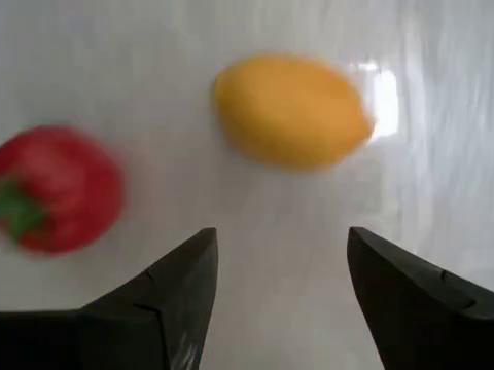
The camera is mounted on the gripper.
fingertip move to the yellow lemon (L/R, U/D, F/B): right 10mm; up 32mm; forward 75mm
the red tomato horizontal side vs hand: left
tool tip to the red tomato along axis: 50mm
